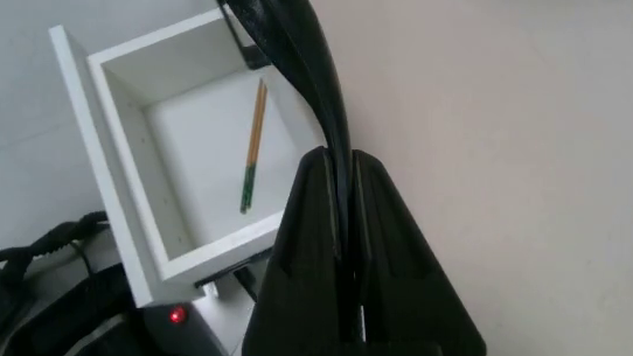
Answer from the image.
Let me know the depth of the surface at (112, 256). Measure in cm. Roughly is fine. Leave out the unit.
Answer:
73
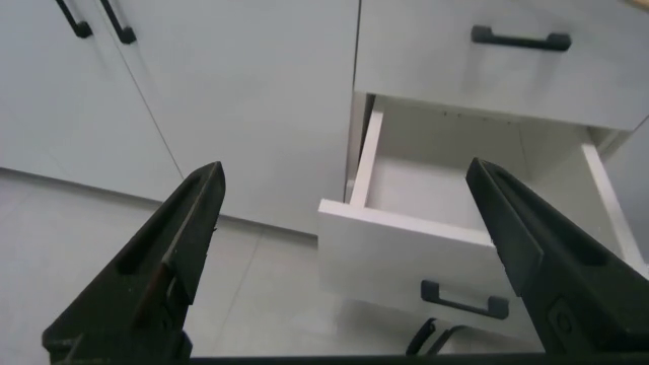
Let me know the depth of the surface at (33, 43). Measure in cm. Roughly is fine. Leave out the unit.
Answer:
51
